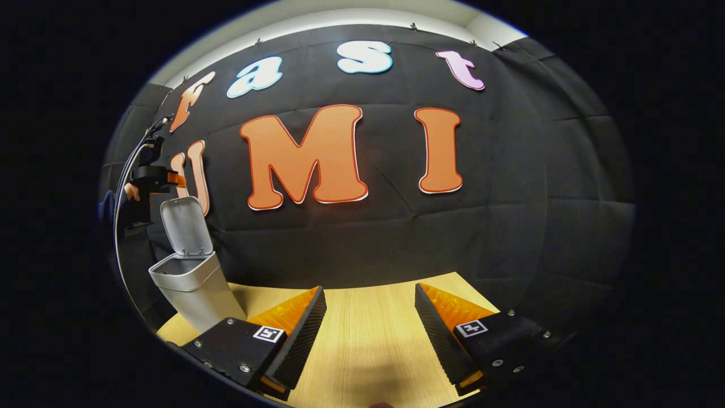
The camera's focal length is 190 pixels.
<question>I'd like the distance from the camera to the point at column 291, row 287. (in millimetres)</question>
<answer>695</answer>
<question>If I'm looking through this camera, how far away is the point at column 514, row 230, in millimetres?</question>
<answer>782</answer>
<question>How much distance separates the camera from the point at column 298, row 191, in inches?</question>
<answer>23.7</answer>
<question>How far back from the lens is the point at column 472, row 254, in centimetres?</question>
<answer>78.7</answer>
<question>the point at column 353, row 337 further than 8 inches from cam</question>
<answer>Yes</answer>
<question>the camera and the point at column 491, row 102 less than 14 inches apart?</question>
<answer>No</answer>
